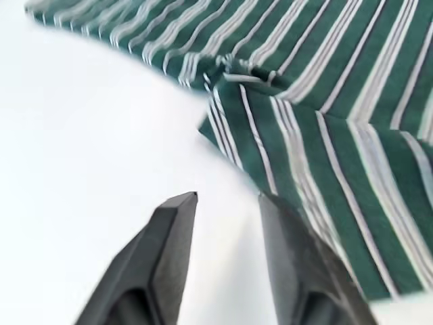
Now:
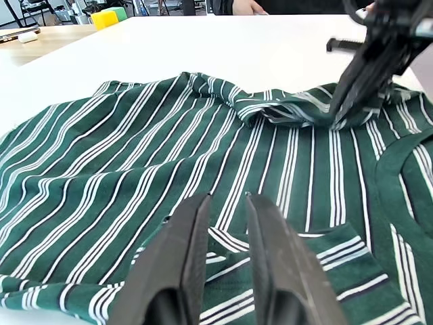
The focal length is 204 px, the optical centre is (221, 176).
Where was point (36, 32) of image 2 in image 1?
out of view
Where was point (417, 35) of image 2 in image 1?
out of view
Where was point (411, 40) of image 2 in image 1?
out of view
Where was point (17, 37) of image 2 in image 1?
out of view
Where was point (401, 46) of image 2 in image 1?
out of view
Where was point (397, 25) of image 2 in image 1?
out of view
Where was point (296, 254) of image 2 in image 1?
on the gripper
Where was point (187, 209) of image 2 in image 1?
on the gripper
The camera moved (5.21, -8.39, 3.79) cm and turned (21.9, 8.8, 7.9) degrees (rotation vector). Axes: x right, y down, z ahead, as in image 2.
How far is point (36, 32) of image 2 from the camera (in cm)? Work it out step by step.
Same point in image 1: out of view, so can't triangulate
Depth ≈ 68.6 cm
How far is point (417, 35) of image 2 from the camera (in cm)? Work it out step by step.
Same point in image 1: out of view, so can't triangulate
Depth ≈ 15.5 cm
